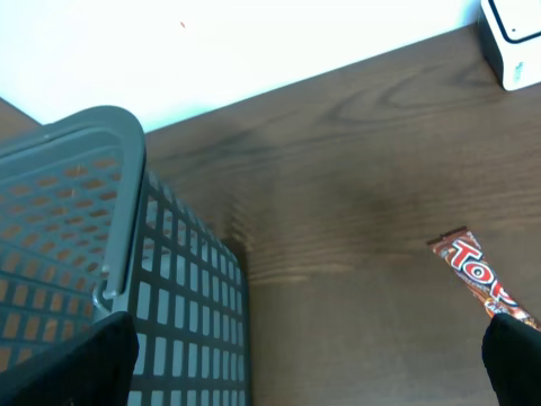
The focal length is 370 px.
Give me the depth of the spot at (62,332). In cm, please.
approximately 49.7 cm
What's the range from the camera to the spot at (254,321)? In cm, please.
approximately 49.2 cm
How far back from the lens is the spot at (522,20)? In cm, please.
approximately 44.2 cm
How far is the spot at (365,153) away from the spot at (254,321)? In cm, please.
approximately 28.6 cm
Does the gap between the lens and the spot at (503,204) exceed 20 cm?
yes
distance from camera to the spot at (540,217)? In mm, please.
approximately 402 mm
